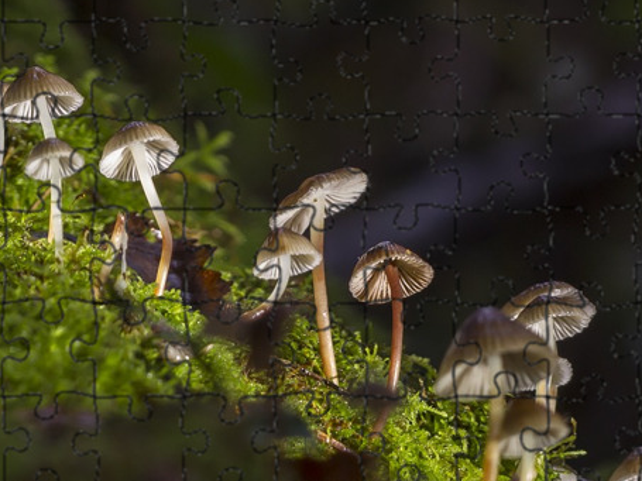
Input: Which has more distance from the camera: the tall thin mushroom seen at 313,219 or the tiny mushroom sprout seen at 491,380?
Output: the tall thin mushroom
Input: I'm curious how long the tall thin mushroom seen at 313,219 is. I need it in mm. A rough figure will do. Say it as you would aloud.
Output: forty-two millimetres
